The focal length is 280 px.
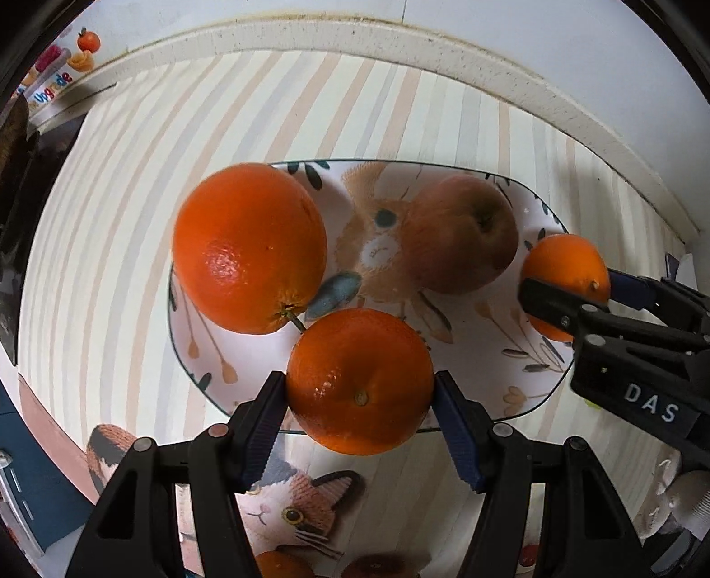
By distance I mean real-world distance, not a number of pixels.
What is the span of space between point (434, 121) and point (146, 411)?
12.96 inches

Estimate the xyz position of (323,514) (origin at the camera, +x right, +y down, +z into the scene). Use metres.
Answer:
(-0.024, 0.160, 0.148)

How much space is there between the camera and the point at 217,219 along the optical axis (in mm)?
94

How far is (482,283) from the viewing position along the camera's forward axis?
0.422 ft

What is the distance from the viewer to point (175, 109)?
195 mm

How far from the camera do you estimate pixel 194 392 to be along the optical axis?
0.160m

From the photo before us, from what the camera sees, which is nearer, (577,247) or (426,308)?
(577,247)

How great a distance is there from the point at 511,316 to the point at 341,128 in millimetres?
185

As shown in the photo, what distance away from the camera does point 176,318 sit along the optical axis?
140 millimetres

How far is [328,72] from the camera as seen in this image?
0.658 feet

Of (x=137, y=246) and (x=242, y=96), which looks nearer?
(x=137, y=246)

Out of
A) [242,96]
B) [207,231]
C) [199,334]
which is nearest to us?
[207,231]

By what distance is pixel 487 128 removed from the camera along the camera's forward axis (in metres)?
0.195

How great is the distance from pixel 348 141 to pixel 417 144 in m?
0.053

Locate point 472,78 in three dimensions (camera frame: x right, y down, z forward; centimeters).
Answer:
(11.3, -20.8, 19.6)

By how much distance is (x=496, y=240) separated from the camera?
0.111 metres

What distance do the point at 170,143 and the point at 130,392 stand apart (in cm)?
22.0

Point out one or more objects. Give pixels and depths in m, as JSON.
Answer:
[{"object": "patterned plate", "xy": [528, 375], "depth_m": 0.151}, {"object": "orange", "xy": [360, 380], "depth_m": 0.090}, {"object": "reddish-brown apple", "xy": [460, 233], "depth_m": 0.110}]
